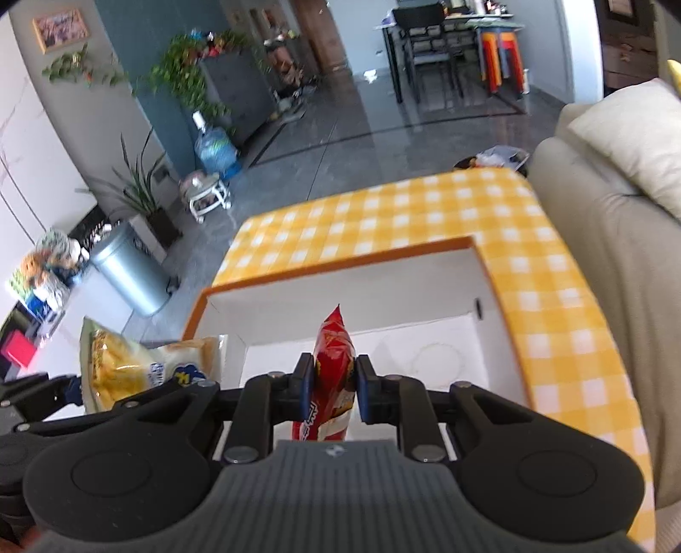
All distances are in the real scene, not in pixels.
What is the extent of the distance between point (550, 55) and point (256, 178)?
2319 millimetres

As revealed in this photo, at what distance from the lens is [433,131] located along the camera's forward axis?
5.898 ft

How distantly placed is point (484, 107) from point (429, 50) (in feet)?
3.02

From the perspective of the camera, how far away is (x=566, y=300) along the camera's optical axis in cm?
31.2

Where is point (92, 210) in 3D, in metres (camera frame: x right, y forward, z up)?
(-1.370, 1.366, 0.428)

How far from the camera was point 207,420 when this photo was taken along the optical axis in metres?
0.07

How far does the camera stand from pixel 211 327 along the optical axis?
1.129 ft

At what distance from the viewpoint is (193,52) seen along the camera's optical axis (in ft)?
6.15

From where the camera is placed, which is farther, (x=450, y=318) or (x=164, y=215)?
(x=164, y=215)

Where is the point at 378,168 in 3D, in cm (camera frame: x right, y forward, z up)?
(22.0, 160.8, 62.8)

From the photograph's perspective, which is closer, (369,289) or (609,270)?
(369,289)

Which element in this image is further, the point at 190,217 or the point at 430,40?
the point at 430,40

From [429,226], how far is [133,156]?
80.95 inches

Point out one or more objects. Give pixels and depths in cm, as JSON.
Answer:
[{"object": "tablecloth", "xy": [383, 221], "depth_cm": 52.0}, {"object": "orange box", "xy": [426, 251], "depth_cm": 28.9}]

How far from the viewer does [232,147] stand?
2.18 metres

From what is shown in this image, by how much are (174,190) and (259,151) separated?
0.82 metres

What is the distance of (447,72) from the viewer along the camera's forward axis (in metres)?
2.29

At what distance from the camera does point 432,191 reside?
1.778 ft
